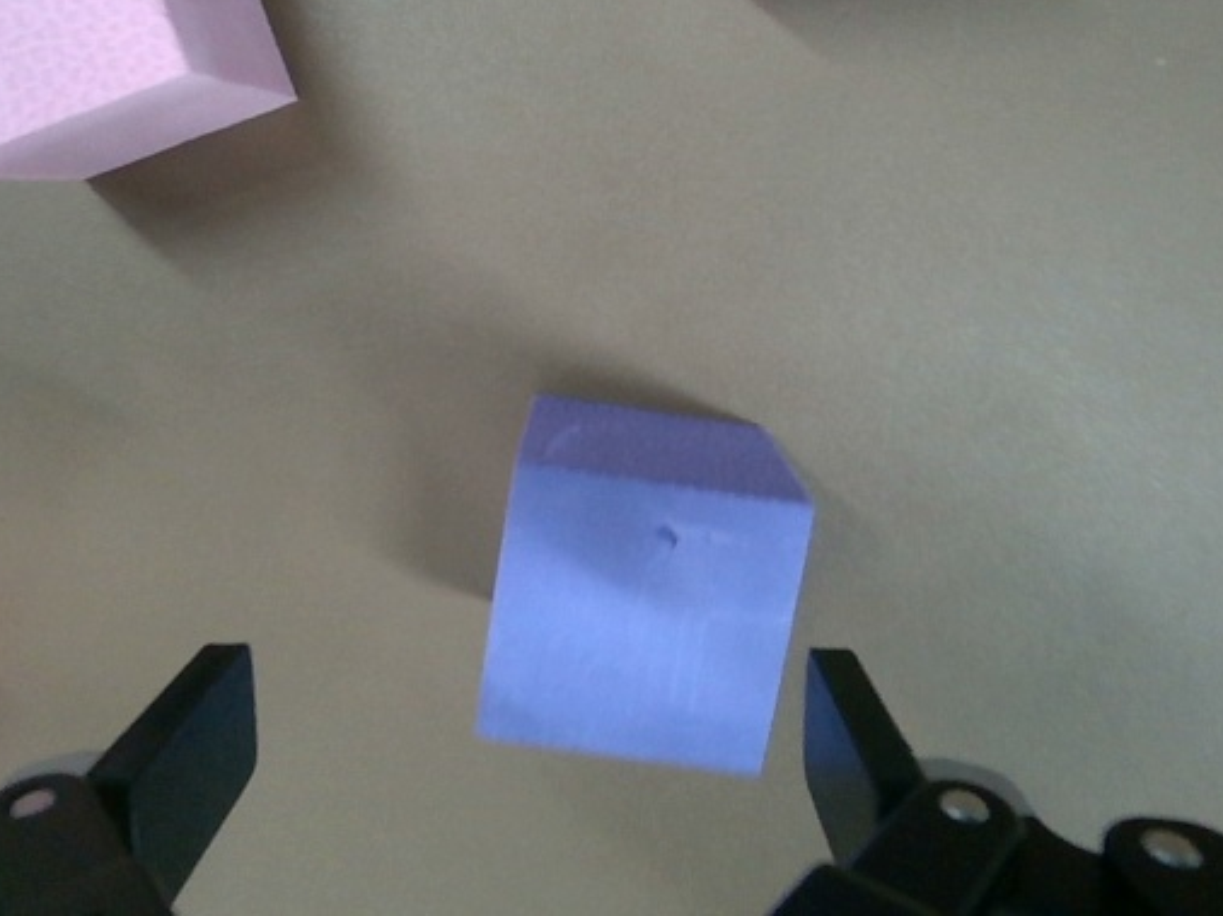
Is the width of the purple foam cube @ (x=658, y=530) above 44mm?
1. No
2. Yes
2. Yes
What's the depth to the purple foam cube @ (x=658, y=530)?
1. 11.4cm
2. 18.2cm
2. 18.2cm
